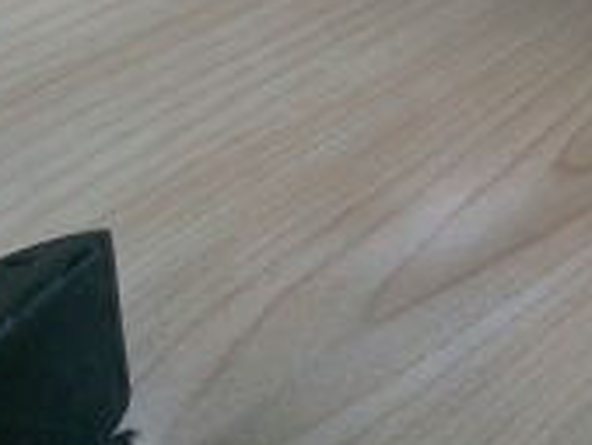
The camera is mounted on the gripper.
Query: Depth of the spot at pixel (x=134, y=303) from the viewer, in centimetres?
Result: roughly 13 cm
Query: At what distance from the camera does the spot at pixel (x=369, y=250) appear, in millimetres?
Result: roughly 132 mm
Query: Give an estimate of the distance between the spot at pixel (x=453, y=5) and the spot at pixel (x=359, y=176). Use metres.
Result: roughly 0.05 m
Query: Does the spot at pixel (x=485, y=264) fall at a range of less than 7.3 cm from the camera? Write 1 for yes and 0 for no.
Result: 0
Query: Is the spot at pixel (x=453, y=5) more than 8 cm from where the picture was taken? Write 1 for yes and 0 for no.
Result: 1
